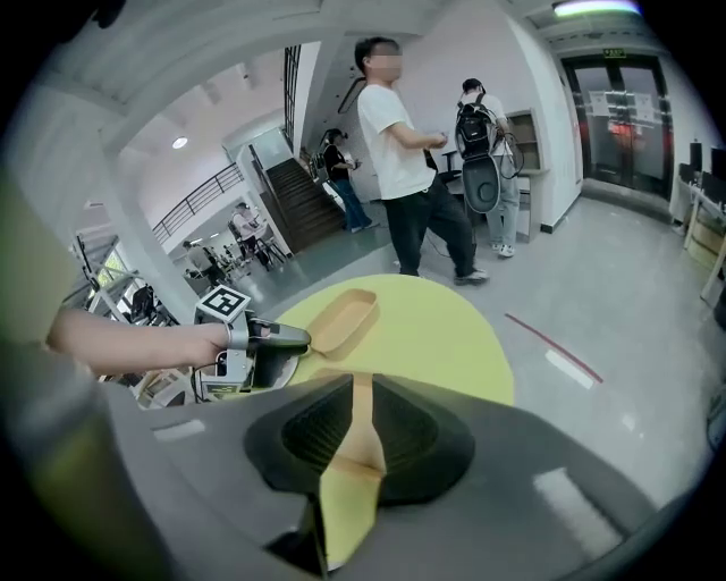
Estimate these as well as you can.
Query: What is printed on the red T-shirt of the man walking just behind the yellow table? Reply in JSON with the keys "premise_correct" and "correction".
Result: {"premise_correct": false, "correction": "The man walking behind the table is wearing a white T-shirt, not a red one."}
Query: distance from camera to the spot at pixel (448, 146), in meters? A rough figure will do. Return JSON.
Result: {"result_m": 1.8}
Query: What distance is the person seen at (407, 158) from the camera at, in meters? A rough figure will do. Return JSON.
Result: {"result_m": 0.8}
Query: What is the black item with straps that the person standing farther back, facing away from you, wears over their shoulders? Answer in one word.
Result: Backpack
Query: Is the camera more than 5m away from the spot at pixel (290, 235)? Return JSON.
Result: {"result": false}
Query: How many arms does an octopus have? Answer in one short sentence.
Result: An octopus has eight arms.
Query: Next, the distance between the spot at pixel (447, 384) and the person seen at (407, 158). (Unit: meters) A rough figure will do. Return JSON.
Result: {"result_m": 1.0}
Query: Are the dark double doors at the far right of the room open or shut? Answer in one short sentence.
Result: The dark double doors are shut.
